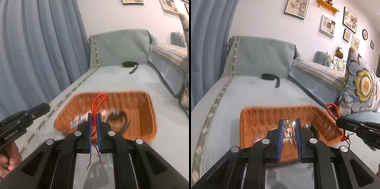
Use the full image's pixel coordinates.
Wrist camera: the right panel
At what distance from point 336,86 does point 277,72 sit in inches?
27.35

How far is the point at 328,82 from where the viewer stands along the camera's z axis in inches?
24.63

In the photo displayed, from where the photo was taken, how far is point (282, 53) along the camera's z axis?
1077mm

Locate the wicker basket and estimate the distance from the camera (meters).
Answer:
[274,113], 0.330 meters

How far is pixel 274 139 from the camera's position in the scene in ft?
0.28

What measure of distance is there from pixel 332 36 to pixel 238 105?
1.67m

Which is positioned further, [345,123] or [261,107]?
[261,107]

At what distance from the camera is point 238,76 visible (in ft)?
2.92

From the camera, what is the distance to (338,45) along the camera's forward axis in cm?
143.5

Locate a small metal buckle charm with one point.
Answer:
(290,132)

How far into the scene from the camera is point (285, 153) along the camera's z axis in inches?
8.84

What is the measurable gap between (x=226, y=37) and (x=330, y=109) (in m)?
1.25

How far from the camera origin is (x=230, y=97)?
0.48 meters

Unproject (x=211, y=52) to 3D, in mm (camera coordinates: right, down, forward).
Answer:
(-549, -309, 537)

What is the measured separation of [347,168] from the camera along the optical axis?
0.04 metres

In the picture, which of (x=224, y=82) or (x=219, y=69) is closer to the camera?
(x=224, y=82)

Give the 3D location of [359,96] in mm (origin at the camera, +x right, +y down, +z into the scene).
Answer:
(381, 10, 414)

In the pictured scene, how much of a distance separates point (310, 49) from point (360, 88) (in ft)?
3.68

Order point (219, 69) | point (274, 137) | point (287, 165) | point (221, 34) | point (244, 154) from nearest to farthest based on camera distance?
point (244, 154) → point (274, 137) → point (287, 165) → point (221, 34) → point (219, 69)
